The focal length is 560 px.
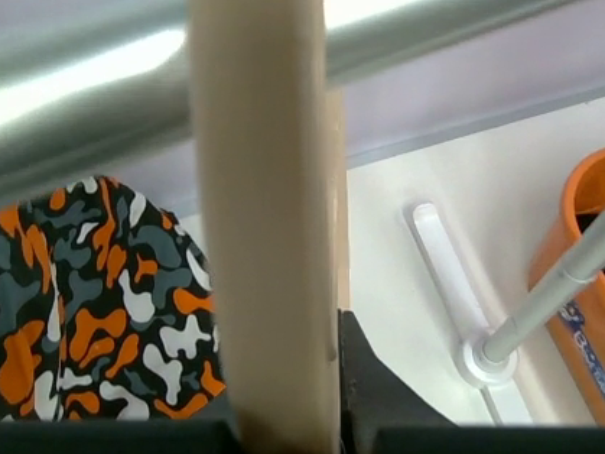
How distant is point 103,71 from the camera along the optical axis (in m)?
0.066

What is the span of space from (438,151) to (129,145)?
656mm

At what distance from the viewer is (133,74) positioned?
0.217ft

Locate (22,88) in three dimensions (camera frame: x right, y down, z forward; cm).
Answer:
(-3.1, -1.5, 6.5)

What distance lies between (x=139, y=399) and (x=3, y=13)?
0.335 metres

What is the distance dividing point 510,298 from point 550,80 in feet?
0.968

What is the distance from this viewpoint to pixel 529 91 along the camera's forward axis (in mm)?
706

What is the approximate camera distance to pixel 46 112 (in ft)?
0.215

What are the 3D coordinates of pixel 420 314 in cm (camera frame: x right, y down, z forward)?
(12.7, 9.3, 59.3)

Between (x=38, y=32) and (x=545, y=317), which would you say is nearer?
(x=38, y=32)

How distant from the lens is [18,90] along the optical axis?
6.5 cm

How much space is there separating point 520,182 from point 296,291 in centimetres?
66.9

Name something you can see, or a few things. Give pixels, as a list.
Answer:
- wooden hanger (262, 188)

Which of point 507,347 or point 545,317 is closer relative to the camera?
point 545,317

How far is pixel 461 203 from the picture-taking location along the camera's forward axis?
0.656 m

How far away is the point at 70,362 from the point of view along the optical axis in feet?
1.597

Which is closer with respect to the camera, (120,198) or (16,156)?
(16,156)

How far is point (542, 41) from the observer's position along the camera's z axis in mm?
627
